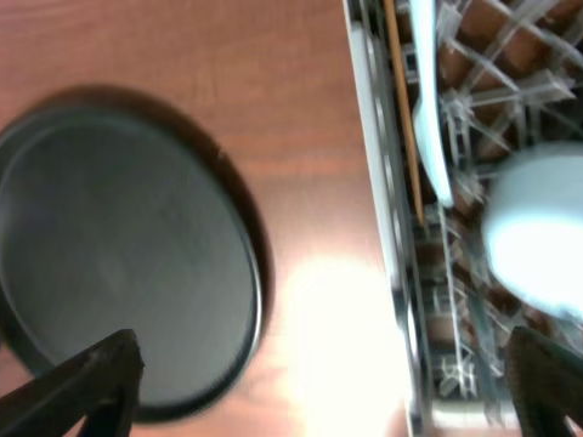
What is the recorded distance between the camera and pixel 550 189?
20.8cm

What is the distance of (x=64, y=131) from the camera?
0.419 metres

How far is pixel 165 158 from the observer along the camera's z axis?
39.2cm

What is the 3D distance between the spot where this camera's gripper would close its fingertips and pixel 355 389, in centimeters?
33.6

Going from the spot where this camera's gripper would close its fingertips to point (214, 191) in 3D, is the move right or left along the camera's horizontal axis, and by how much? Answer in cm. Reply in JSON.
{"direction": "left", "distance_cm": 7.9}

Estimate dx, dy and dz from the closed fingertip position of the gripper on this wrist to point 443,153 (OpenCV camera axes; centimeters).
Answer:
(11.3, -8.5, 20.6)

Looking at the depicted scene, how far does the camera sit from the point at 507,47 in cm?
27.7

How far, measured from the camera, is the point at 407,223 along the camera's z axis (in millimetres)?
303

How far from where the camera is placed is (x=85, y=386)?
0.263 ft

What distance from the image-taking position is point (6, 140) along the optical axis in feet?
1.406

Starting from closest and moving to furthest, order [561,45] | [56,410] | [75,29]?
[56,410] → [561,45] → [75,29]

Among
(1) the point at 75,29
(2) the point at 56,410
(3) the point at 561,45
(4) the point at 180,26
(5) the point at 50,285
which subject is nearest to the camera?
(2) the point at 56,410

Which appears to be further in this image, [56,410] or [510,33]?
[510,33]

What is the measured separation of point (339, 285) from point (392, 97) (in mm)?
178

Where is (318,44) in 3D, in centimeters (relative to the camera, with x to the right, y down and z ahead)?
(2.4, -14.6, 32.8)

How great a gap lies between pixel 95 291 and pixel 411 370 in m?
0.363

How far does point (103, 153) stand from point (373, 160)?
299 mm

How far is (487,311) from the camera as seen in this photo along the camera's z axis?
316 millimetres

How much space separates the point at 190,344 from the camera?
0.439m

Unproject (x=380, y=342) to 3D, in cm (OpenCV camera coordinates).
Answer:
(8.7, 12.0, 37.5)

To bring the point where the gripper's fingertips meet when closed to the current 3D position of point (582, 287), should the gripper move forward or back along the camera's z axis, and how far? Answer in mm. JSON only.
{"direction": "forward", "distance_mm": 122}

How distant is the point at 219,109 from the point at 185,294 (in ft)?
0.638

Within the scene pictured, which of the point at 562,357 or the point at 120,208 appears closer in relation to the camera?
the point at 562,357

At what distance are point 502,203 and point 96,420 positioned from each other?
23.2cm

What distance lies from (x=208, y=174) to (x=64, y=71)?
7.36 inches

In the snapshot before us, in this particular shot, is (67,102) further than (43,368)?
No

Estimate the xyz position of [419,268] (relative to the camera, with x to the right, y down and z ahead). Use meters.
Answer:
(0.111, 0.043, 0.332)
